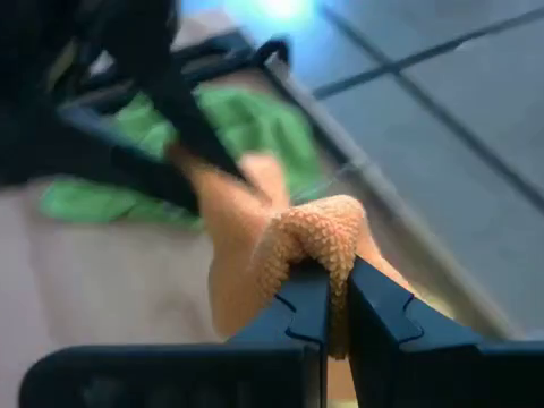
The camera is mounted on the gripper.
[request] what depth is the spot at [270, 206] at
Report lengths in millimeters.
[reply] I'd say 121 millimeters.
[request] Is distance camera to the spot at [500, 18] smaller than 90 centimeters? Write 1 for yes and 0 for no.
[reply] 0
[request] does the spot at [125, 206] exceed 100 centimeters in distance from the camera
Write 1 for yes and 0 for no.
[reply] 0
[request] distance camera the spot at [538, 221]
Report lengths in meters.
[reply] Approximately 1.382 meters.
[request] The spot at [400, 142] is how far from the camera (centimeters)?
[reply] The depth is 161.6 centimeters.
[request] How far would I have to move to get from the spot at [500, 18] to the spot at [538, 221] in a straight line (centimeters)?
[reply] Close to 150.0 centimeters.
